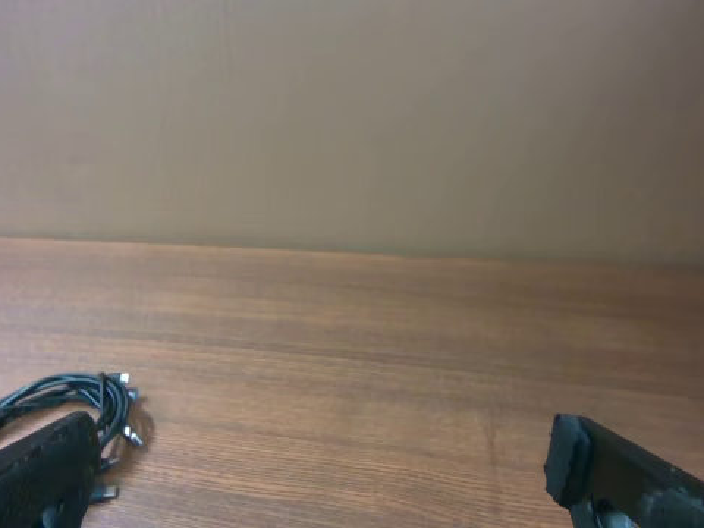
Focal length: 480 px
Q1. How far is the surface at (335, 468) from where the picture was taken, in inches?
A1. 12.5 inches

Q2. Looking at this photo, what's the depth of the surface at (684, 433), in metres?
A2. 0.350 metres

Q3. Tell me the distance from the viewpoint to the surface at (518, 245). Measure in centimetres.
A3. 62.5 centimetres

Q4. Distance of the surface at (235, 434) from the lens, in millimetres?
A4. 343 millimetres

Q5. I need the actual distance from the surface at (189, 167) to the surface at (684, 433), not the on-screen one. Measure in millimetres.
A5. 591 millimetres

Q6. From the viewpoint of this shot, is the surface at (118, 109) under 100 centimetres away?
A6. yes

